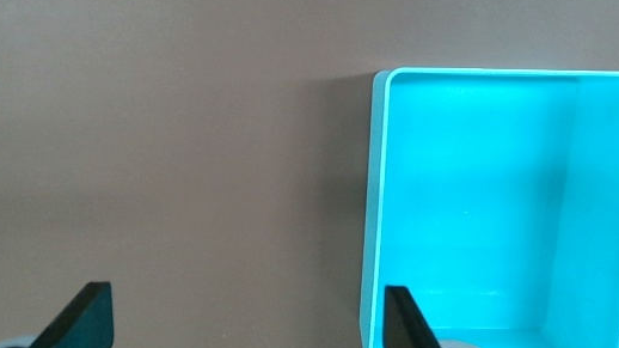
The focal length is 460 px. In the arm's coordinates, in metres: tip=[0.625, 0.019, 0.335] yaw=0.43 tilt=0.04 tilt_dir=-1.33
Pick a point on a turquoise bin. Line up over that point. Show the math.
Turquoise bin: at (509, 182)
Where the gripper would land: (271, 133)
Error right in the image ≈ 0.260 m
Error up in the image ≈ -0.059 m
Image right, in the arm's axes = (cos(yaw), sin(yaw)) = (cos(0.43), sin(0.43)) = (0.909, 0.417)
Image up, in the arm's axes = (-sin(yaw), cos(yaw)) = (-0.417, 0.909)
Move = error right × image right + error up × image up = 0.260 × (0.909, 0.417) + (-0.059) × (-0.417, 0.909) = (0.261, 0.055) m
Target = tip + move = (0.625, 0.019) + (0.261, 0.055) = (0.886, 0.074) m
Length of the move = √(0.261² + 0.055²) = 0.267 m
Lined up already (within 0.02 m)? 0.267 ≥ 0.02, so no
